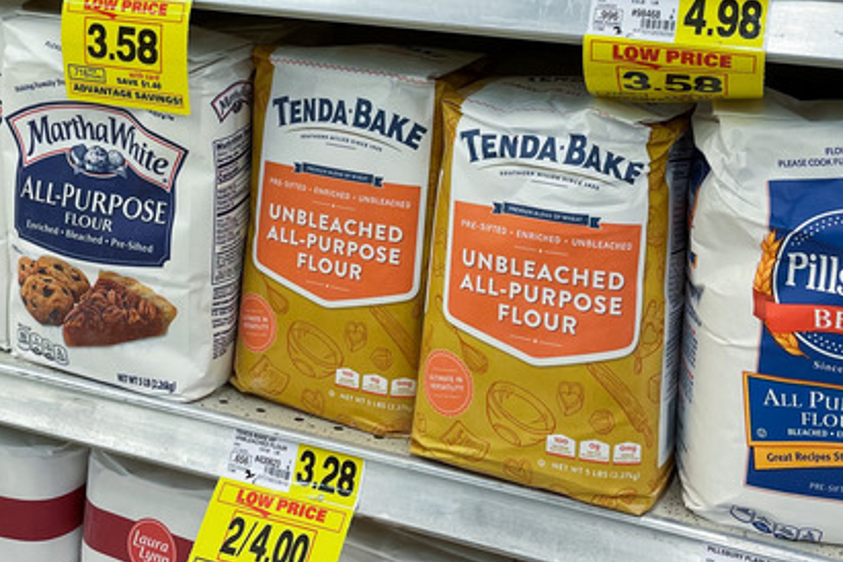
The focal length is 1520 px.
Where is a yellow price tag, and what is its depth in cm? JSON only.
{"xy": [126, 50], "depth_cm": 91.1}
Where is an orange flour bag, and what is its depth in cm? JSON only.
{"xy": [554, 292], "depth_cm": 86.1}
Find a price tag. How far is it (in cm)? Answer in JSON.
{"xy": [675, 44], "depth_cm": 78.3}
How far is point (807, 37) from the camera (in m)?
0.762
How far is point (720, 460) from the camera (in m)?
0.847
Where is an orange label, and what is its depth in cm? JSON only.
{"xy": [544, 282], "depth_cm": 86.2}
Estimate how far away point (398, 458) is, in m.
0.910
